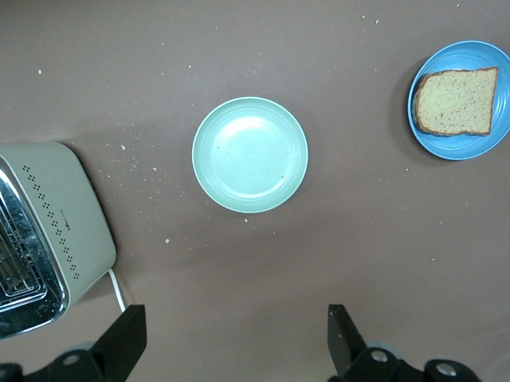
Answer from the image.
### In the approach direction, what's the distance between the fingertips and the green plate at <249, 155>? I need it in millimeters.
About 391 millimeters.

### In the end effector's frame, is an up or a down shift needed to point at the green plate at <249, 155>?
Up.

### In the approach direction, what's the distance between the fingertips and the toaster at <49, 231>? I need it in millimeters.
About 232 millimeters.

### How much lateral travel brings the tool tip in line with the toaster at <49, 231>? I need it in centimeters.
Left by 26.0 centimeters.

